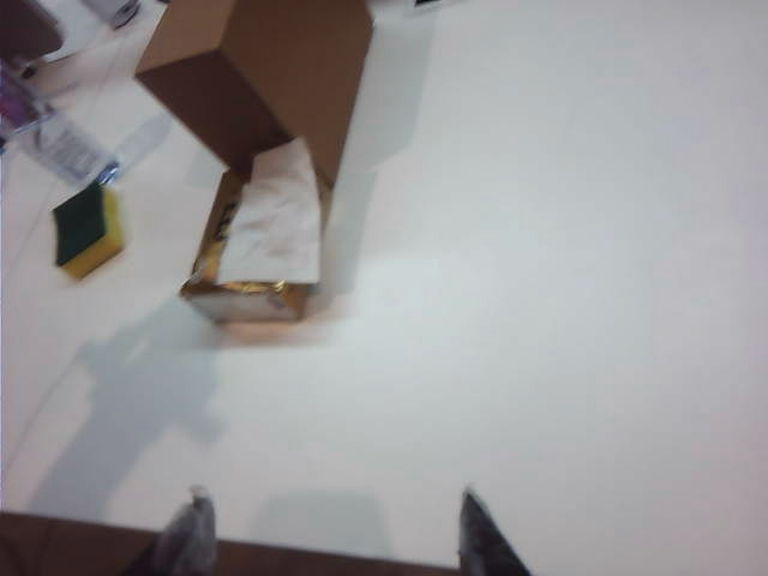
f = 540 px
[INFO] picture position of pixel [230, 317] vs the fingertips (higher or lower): higher
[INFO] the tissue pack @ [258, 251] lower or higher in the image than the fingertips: higher
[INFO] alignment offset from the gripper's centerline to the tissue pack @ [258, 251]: left by 11.0 cm, down by 13.5 cm
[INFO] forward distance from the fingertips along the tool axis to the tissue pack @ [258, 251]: 34.5 cm
